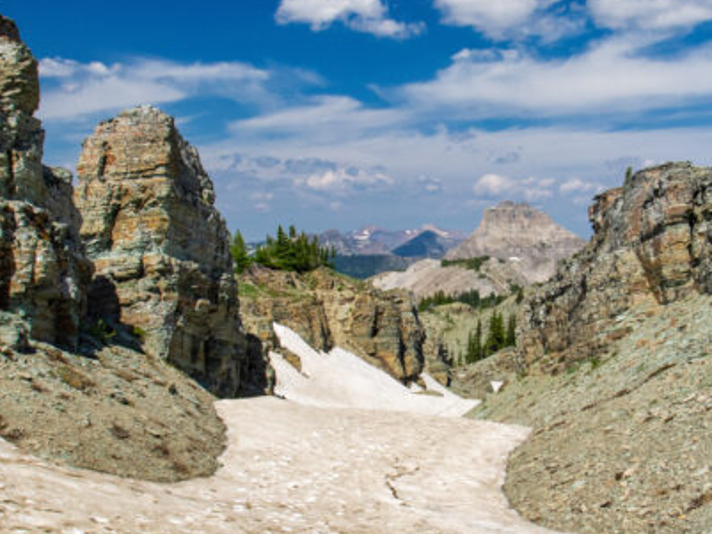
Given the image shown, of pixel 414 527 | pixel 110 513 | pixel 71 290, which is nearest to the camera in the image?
pixel 110 513

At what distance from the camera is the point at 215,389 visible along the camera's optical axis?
40.0 metres

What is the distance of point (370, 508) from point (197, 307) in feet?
68.1

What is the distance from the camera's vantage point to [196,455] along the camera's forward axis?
2271 cm

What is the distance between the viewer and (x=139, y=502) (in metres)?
16.0

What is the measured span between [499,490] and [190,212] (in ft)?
74.4

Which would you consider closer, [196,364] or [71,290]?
[71,290]

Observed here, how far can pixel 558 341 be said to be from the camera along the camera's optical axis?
42.6 metres

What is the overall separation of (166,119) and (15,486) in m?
26.4

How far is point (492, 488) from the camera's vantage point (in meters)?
23.4

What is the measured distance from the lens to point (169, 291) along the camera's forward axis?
36162 mm

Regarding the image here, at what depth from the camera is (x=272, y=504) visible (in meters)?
19.0

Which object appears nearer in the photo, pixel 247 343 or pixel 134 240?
pixel 134 240

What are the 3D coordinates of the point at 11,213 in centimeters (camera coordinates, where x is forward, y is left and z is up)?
(2516, 1070, 162)

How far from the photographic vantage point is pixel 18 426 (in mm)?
19183

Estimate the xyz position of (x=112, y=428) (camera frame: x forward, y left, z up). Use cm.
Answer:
(2125, 658, -449)

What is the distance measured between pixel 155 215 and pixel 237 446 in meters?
15.3

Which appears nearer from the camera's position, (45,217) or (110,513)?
(110,513)

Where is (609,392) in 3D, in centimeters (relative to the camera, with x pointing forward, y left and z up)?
(2840, -1022, -508)

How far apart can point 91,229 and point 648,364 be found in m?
26.2

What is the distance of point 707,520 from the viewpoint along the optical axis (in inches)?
584

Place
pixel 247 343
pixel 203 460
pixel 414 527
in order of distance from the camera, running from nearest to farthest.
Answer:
pixel 414 527
pixel 203 460
pixel 247 343

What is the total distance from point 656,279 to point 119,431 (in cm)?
2908
